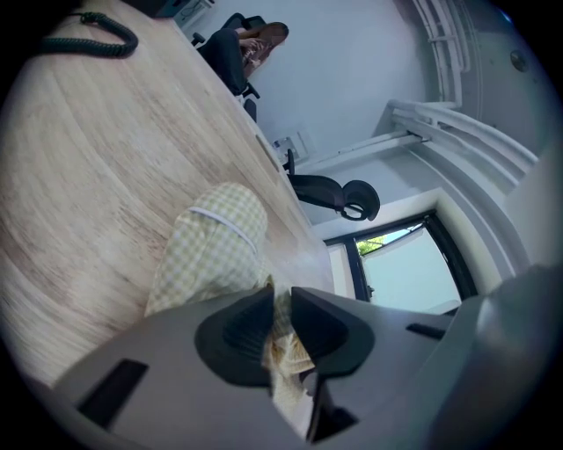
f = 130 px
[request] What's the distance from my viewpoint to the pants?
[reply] 87 mm
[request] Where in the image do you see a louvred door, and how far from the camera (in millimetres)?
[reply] I'd need a view that shows the louvred door, and this one doesn't.
